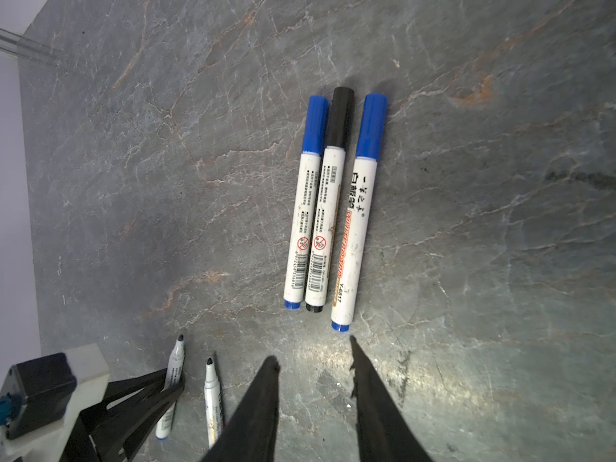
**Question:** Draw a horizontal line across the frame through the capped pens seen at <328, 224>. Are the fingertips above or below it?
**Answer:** below

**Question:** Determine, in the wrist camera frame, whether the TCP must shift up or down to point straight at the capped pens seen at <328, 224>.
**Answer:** up

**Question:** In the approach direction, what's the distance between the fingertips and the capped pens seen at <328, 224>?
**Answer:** 8.7 cm

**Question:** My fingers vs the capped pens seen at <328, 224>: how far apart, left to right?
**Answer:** 1.0 cm to the right

